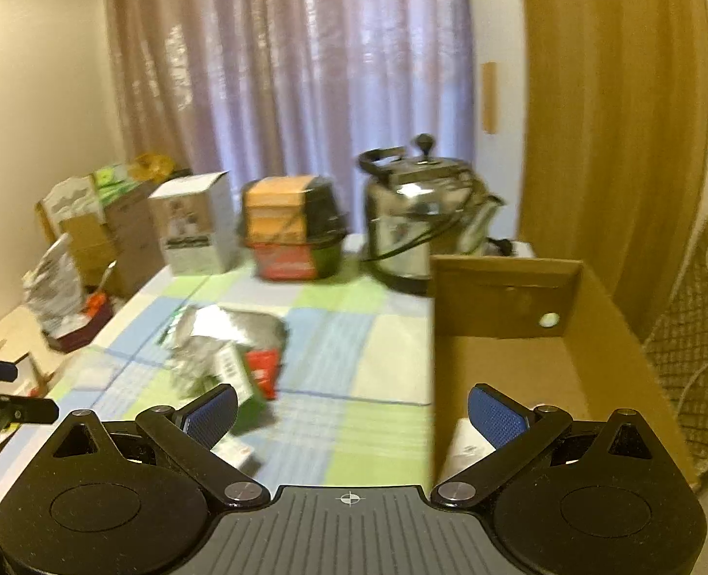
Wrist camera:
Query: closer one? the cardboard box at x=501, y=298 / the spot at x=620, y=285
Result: The cardboard box at x=501, y=298
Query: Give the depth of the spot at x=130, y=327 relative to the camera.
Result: 56.8 centimetres
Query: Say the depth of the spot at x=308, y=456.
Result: 35.7 centimetres
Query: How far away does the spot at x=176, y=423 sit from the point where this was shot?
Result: 8.5 centimetres
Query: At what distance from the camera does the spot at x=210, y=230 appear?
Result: 64.9 centimetres
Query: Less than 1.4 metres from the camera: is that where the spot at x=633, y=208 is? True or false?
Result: True
